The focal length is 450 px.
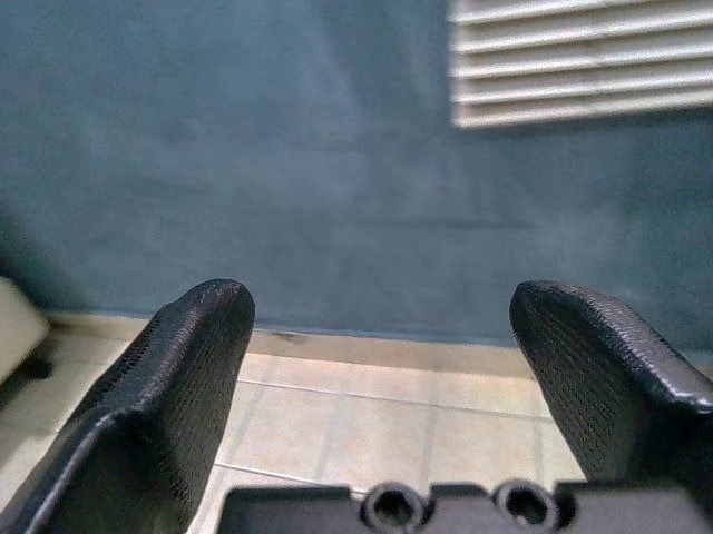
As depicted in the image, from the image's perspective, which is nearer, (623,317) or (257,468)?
(623,317)

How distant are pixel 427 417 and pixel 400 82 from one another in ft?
2.028

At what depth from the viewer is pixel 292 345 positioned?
0.984 meters

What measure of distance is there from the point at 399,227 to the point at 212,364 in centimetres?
63.6

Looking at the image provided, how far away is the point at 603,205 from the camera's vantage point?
59.0cm

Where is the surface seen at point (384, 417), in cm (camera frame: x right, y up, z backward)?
(5.5, -30.2, -89.0)

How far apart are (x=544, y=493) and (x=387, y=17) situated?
536 mm

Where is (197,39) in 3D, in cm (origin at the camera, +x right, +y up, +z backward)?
(-20.4, 28.8, -57.6)

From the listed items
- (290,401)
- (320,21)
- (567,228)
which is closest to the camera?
(320,21)

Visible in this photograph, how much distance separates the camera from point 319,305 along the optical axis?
2.912 feet

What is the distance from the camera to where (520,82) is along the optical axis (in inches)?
18.91

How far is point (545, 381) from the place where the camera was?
92mm

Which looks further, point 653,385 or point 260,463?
point 260,463

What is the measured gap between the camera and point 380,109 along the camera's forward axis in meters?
0.576

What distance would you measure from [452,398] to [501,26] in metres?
0.669

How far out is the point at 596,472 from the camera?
74 millimetres

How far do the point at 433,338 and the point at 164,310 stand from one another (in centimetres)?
82.7

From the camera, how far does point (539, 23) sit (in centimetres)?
44.2

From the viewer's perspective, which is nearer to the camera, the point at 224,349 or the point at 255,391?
the point at 224,349

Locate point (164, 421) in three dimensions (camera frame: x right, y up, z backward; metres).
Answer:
(-0.026, -0.022, -0.062)

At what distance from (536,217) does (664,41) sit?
0.830 feet

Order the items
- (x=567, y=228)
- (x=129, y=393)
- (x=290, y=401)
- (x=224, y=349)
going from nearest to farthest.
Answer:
(x=129, y=393) → (x=224, y=349) → (x=567, y=228) → (x=290, y=401)

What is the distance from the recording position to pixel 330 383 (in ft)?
3.147
